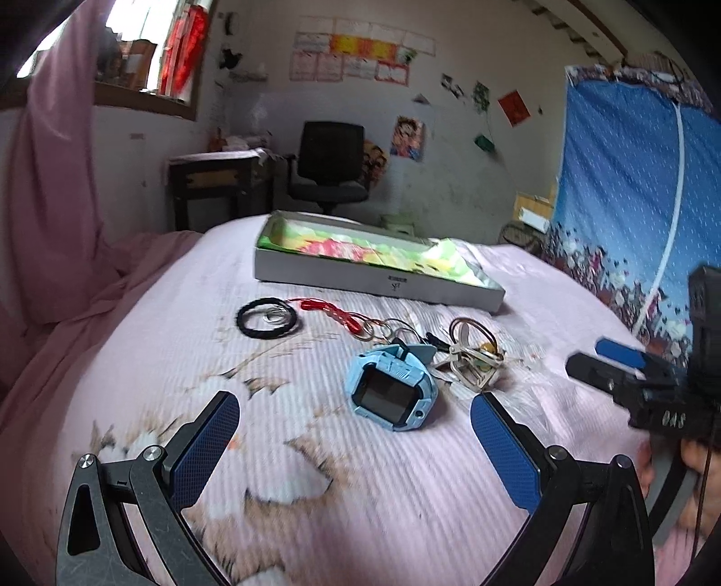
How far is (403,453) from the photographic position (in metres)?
0.14

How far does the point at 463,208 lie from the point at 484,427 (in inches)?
105.89

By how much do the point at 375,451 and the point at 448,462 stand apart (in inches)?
1.74

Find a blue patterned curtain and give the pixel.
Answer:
(629, 190)

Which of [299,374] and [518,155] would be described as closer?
[299,374]

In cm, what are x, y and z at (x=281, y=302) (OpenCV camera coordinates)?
(-6.9, -1.1, 25.0)

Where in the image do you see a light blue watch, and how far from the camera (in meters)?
(391,387), 0.159 meters

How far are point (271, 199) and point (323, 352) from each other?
2140 millimetres

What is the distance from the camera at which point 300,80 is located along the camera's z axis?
1.56 meters

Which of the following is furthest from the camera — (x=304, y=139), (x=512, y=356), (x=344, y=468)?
(x=304, y=139)

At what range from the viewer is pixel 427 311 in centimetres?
33.5

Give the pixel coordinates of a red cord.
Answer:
[331, 310]

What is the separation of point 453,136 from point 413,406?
2587 millimetres

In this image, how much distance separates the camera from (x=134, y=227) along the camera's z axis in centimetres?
68.9

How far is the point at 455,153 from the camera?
2074 mm

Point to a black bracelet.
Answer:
[269, 318]

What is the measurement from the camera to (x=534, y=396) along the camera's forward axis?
211 millimetres

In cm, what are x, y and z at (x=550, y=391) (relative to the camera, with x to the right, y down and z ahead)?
(18.7, 7.4, 21.2)

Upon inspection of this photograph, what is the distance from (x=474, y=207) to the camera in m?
2.37

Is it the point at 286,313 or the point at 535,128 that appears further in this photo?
the point at 535,128

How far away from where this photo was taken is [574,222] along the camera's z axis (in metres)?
1.05

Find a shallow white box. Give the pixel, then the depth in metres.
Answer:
[379, 279], 0.321 metres
